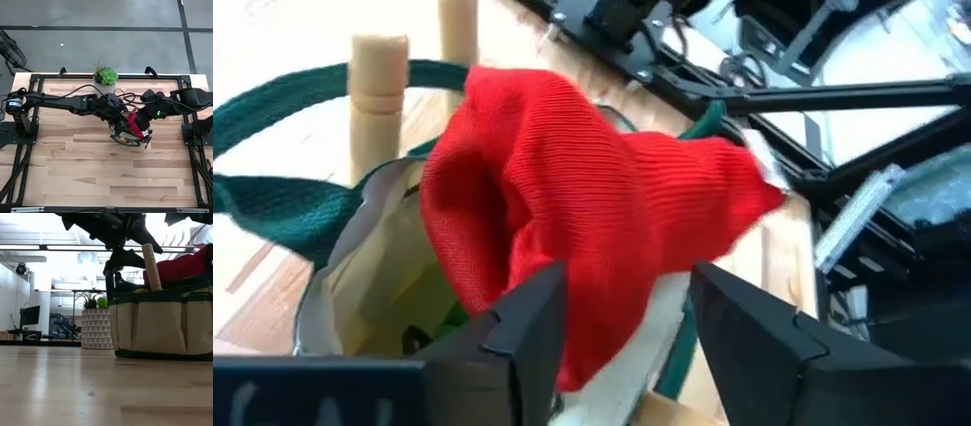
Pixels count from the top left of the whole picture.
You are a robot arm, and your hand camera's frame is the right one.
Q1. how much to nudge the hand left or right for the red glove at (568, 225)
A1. 17mm left

